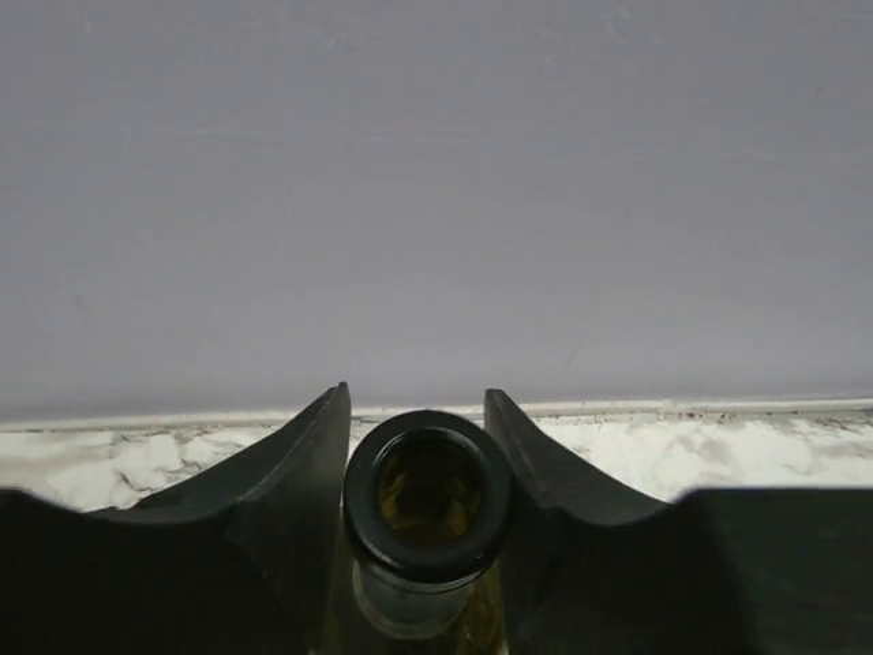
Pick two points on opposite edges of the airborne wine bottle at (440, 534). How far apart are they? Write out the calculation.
Actual size ≈ 2.7 cm
Opposite edges: (342, 531), (502, 537)
Size in the image = √((502 - 342)² + (537 - 531)²) = 160 px
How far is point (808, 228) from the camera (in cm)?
29.1
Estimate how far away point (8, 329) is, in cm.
30.6
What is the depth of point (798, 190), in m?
0.267
